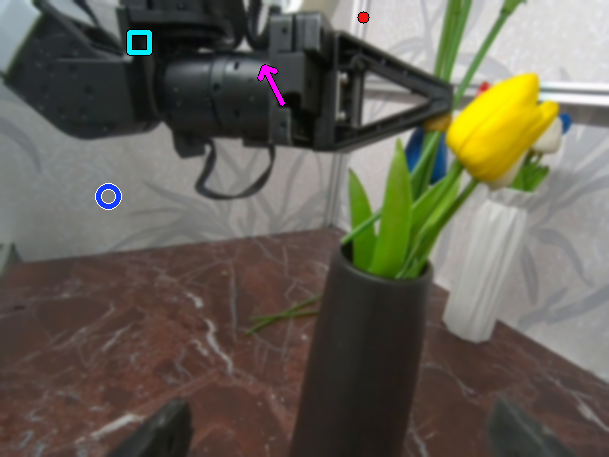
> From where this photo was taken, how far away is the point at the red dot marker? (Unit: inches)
Approximately 32.3 in.
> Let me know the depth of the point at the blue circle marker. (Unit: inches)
Approximately 26.7 in.
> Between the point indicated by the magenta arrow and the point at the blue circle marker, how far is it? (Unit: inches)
Approximately 23.8 in.
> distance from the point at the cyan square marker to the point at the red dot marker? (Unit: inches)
Approximately 30.4 in.
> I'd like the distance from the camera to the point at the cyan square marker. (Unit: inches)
Approximately 8.8 in.
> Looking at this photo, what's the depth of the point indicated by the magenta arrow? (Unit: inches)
Approximately 8.1 in.
